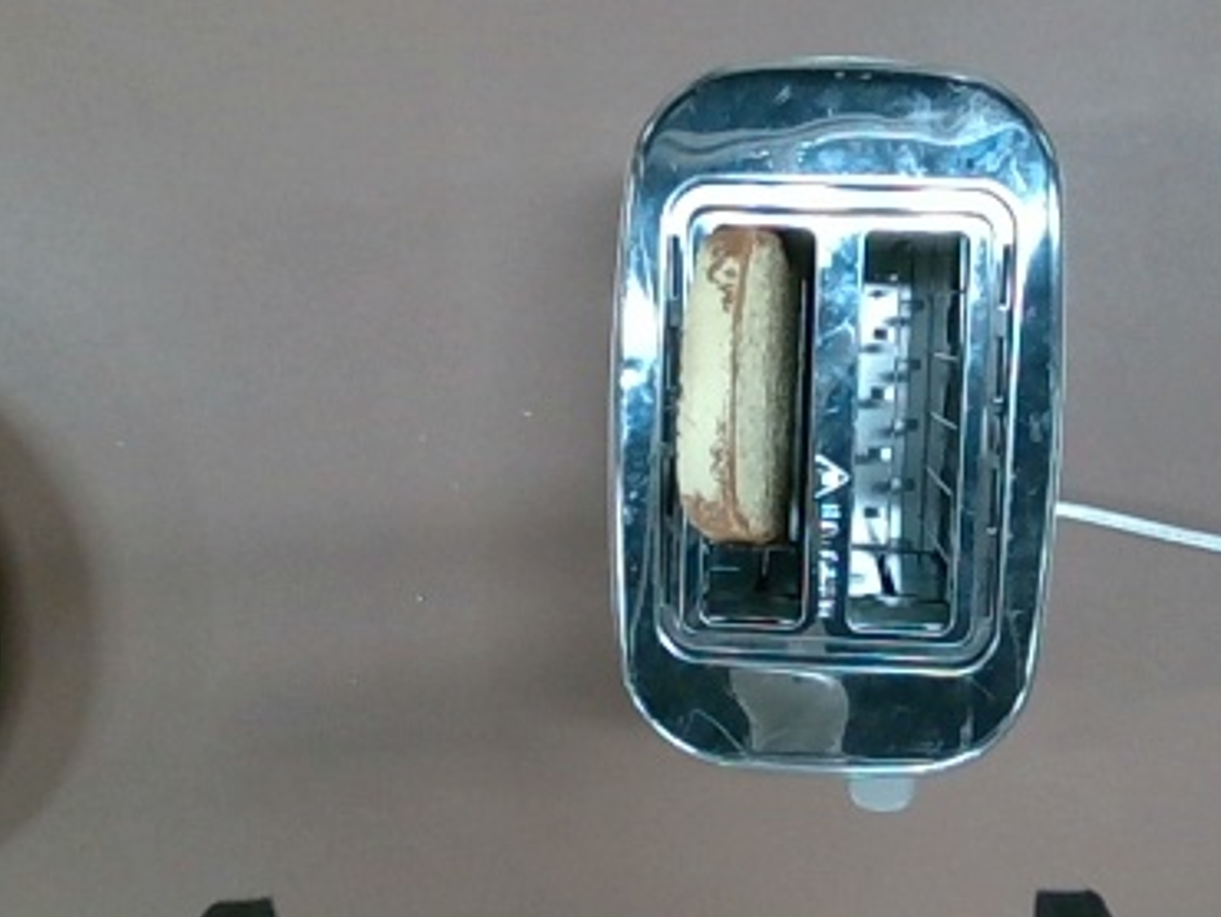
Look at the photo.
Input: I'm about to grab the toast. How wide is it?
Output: 4.0 cm, roughly.
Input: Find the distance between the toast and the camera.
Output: I'd say 42.6 cm.
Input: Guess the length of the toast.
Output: Approximately 10.6 cm.
